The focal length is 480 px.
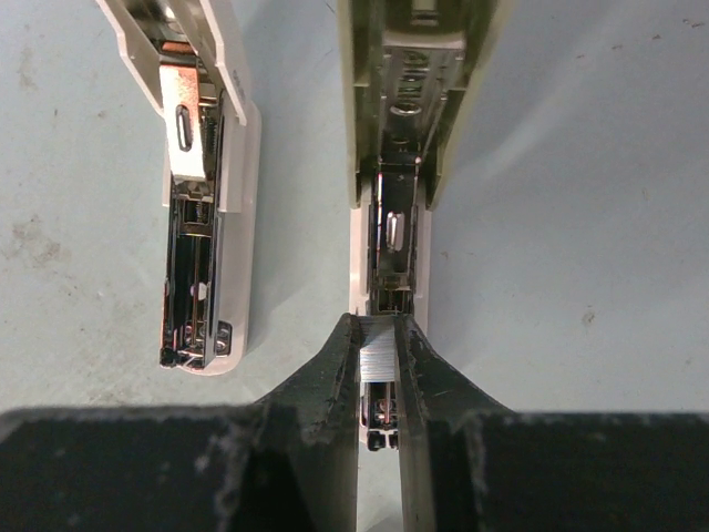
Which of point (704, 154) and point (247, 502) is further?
point (704, 154)

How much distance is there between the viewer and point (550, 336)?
0.187 meters

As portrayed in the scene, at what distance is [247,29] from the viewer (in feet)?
0.583

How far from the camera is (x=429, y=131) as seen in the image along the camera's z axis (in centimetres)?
11.7

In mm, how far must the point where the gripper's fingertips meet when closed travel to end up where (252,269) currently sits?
63

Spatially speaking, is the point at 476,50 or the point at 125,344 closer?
the point at 476,50

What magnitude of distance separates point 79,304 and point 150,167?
61 millimetres

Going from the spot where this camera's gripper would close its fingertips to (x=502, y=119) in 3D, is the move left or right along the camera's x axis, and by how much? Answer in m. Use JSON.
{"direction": "right", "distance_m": 0.049}

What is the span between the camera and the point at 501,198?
182 mm

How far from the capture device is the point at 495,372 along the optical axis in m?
0.190

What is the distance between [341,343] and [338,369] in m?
0.018

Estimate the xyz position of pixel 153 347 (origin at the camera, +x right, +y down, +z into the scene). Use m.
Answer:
(-0.079, 0.032, 0.193)

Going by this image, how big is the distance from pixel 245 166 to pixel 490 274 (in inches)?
3.98

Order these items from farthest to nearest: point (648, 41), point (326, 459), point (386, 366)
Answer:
point (648, 41) → point (386, 366) → point (326, 459)

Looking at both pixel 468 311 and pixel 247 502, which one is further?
pixel 468 311

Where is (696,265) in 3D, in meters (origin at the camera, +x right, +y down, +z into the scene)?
(0.137, 0.000, 0.183)

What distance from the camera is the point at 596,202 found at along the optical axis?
0.181 m

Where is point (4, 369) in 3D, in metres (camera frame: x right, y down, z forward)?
(-0.139, 0.041, 0.195)

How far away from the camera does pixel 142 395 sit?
0.195 meters

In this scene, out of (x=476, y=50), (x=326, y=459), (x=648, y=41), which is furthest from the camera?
(x=648, y=41)

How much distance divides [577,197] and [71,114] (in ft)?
0.640

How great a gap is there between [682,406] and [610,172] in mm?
102

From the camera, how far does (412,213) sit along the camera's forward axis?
14.5 centimetres

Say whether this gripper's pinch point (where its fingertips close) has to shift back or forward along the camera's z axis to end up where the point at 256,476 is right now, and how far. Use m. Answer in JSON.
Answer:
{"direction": "back", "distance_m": 0.109}

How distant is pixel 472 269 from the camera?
0.185 m

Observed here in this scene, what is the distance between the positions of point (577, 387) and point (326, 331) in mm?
105

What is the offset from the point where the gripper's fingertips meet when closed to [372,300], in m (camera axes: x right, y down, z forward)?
(-0.001, -0.007, 0.004)
